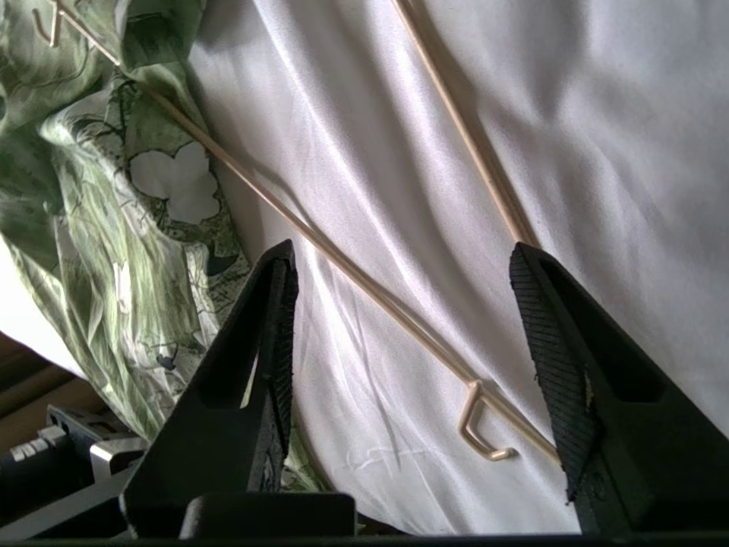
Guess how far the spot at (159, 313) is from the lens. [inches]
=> ~11.8 in
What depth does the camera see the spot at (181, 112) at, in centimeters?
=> ~21.6 cm
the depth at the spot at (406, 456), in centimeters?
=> ~23.2 cm
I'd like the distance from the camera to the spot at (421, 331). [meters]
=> ~0.183 m
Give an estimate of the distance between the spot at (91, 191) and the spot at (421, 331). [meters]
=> ~0.250 m
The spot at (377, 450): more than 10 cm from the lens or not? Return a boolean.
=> true
